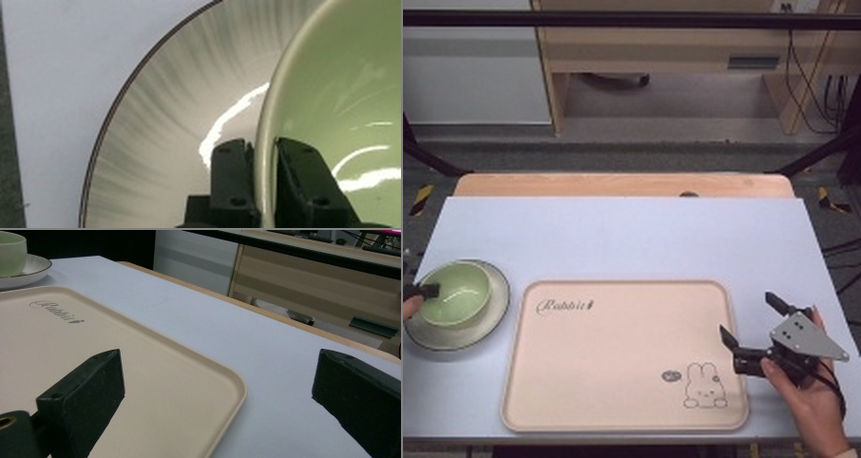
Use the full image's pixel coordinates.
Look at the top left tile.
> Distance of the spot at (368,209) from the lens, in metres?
0.130 m
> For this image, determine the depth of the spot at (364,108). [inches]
5.0 in
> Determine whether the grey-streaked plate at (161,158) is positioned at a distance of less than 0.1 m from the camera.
no
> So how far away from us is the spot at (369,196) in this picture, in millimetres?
132 mm
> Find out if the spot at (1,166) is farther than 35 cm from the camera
yes
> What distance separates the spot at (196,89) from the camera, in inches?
5.7 in
